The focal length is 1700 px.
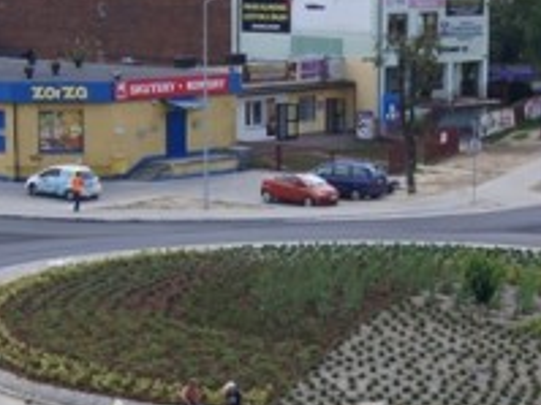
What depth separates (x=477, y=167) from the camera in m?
73.3

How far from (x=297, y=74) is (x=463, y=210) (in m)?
17.9

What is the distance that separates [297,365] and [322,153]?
37.8 m

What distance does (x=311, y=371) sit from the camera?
35727 millimetres

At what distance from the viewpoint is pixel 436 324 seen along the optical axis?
129ft

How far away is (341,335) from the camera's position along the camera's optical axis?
38196 mm

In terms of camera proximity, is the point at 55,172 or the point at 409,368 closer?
the point at 409,368

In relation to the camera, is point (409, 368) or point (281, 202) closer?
point (409, 368)

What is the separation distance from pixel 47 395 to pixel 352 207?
1127 inches

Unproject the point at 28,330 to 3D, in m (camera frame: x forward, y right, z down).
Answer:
(39.68, -5.61, 2.97)

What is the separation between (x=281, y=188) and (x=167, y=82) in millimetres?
10055

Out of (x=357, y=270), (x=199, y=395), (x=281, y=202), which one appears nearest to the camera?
(x=199, y=395)

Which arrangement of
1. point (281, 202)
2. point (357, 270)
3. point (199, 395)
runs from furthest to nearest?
point (281, 202) > point (357, 270) > point (199, 395)

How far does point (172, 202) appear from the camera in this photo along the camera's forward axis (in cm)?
6295

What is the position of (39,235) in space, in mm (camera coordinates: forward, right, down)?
(55869, -7531, 1072)

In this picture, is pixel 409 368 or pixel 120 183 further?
pixel 120 183

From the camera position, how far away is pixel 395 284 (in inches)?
1672

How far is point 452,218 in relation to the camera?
2379 inches

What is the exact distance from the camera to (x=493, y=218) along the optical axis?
6051cm

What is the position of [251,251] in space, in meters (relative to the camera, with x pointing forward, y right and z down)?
(48.78, -0.54, 1.40)

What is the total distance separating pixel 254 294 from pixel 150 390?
7.02m

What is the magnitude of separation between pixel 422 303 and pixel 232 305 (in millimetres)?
4781

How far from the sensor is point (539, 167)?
73.4m
